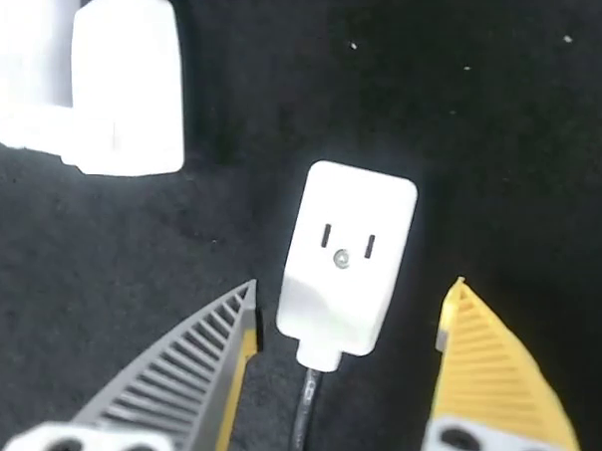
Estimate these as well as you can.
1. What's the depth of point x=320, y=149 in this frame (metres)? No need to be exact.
0.14
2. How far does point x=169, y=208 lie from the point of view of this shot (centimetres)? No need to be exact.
15
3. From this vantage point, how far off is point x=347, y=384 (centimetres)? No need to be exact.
14
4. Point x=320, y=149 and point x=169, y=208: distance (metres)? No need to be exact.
0.05
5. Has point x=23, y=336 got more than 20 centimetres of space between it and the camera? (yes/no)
No.
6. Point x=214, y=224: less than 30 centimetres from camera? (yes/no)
Yes.
